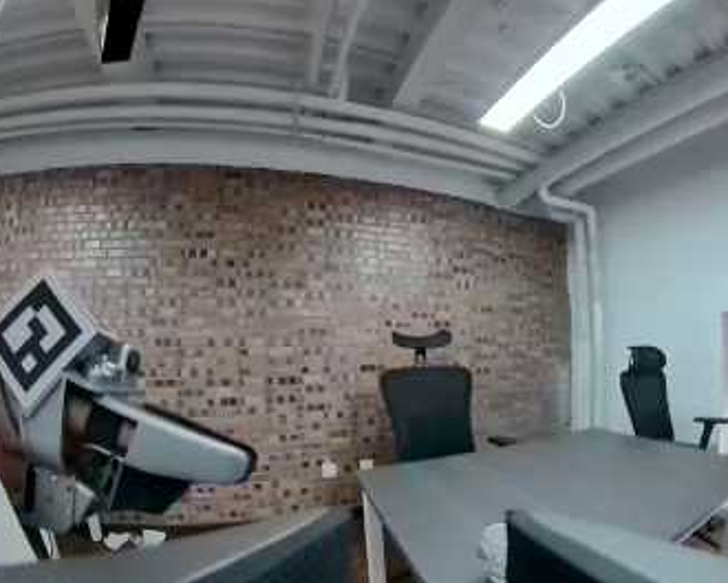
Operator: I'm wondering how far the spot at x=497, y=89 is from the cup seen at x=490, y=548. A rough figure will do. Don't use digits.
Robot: Nine feet.
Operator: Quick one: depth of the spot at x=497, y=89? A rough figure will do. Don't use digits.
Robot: Seven feet.
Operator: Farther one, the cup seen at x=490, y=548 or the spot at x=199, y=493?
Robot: The spot at x=199, y=493.
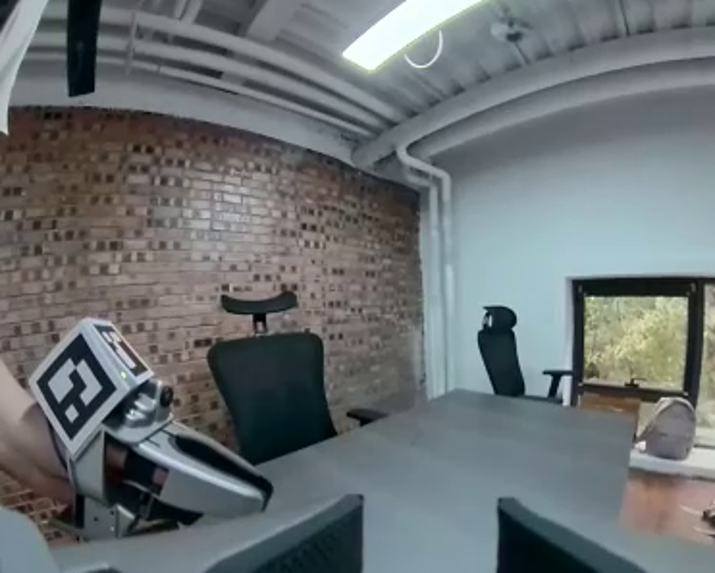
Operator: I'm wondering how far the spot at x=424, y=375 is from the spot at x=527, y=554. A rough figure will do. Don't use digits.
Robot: Nine feet.
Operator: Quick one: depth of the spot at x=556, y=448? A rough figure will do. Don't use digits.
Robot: Two feet.
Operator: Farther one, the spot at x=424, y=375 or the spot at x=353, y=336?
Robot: The spot at x=424, y=375.
